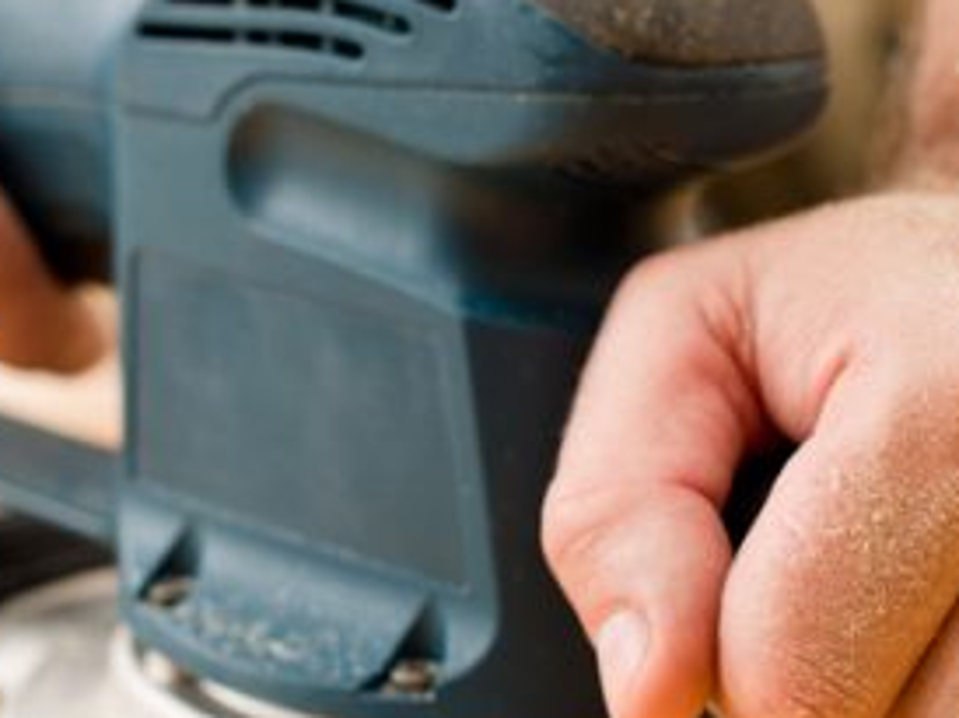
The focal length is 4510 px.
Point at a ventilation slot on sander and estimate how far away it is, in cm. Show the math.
Location: (288, 1)
Edges: (155, 1), (453, 5)
Size in pixels = √((453 - 155)² + (5 - 1)²) = 298 px
True size ≈ 4.0 cm
Depth = focal length · true size / size in pixels = 4510 · 4.0 / 298 = 60.5 cm
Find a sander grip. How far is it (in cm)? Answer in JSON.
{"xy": [36, 78], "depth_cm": 66.6}
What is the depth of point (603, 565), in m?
0.554
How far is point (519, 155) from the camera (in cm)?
58.3
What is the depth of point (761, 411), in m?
0.572
